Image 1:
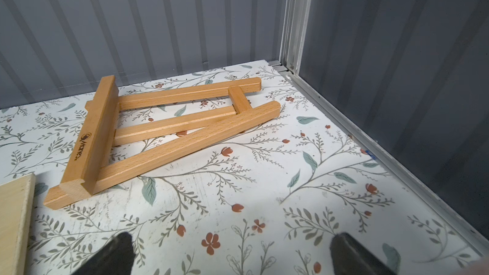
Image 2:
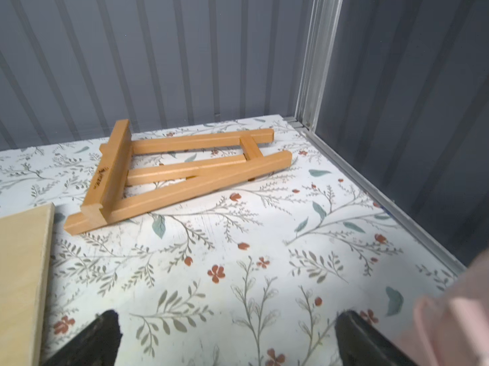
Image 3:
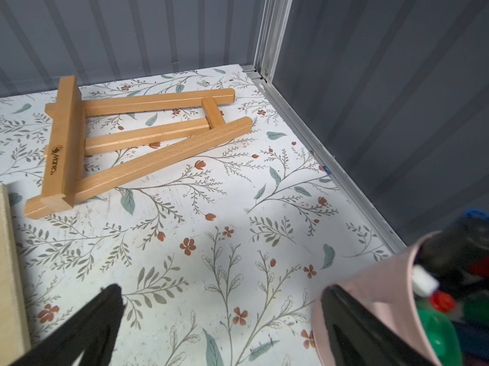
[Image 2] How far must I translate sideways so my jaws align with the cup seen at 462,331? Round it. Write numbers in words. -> Nine centimetres to the right
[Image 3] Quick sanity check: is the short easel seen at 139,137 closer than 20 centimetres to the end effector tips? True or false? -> False
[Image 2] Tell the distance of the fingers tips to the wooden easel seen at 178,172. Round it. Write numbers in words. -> Twenty-five centimetres
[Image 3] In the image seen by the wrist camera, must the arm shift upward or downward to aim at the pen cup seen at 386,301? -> Down
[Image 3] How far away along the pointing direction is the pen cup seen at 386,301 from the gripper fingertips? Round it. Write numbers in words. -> One centimetre
